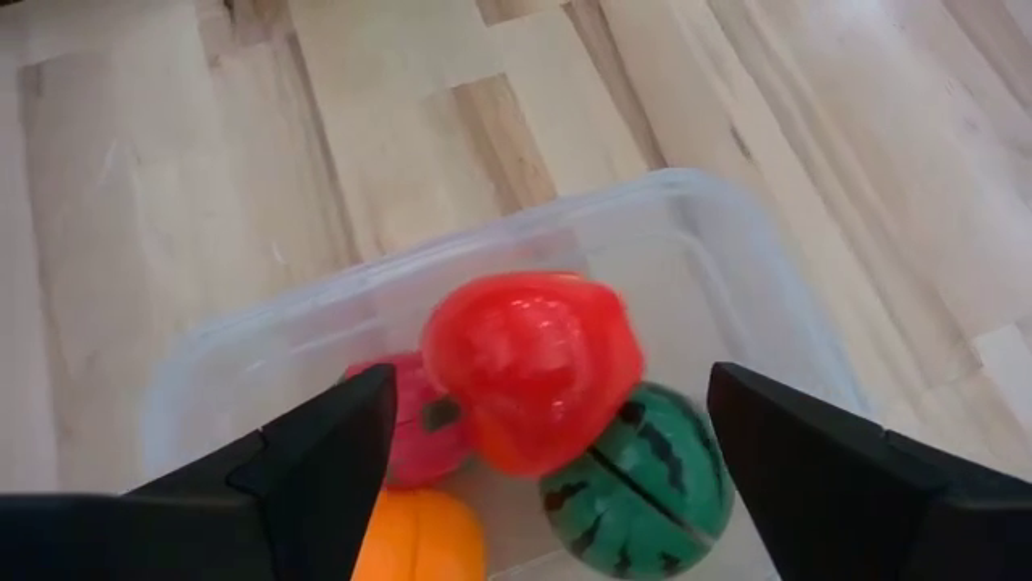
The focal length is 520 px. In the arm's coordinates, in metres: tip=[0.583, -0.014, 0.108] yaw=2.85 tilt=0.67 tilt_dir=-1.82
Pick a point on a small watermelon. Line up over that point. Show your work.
Small watermelon: at (634, 486)
Spot straight below the gripper: (560, 397)
Gap right in the picture ≈ 0.021 m
Gap up in the picture ≈ -0.022 m
Picture right, in the arm's axes = (cos(yaw), sin(yaw)) = (cos(2.85), sin(2.85)) = (-0.958, 0.287)
Picture up, in the arm's axes = (-sin(yaw), cos(yaw)) = (-0.287, -0.958)
Move = gap right × picture right + gap up × picture up = 0.021 × (-0.958, 0.287) + (-0.022) × (-0.287, -0.958) = (-0.014, 0.027) m
New position = tip + move = (0.583, -0.014) + (-0.014, 0.027) = (0.569, 0.013) m
Length of the move = √((-0.014)² + 0.027²) = 0.030 m
Lined up before moving (within 0.02 m)? 0.030 ≥ 0.02, so no
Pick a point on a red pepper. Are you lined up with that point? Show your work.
Red pepper: at (529, 363)
Spot straight below the gripper: (560, 397)
Gap right in the picture ≈ -0.008 m
Gap up in the picture ≈ 0.008 m
Picture right, in the arm's axes = (cos(yaw), sin(yaw)) = (cos(2.85), sin(2.85)) = (-0.958, 0.287)
Picture up, in the arm's axes = (-sin(yaw), cos(yaw)) = (-0.287, -0.958)
Move = gap right × picture right + gap up × picture up = -0.008 × (-0.958, 0.287) + 0.008 × (-0.287, -0.958) = (0.005, -0.010) m
New position = tip + move = (0.583, -0.014) + (0.005, -0.010) = (0.588, -0.024) m
Length of the move = √(0.005² + (-0.010)²) = 0.011 m
Lined up (within 0.02 m)? 0.011 < 0.02, so yes
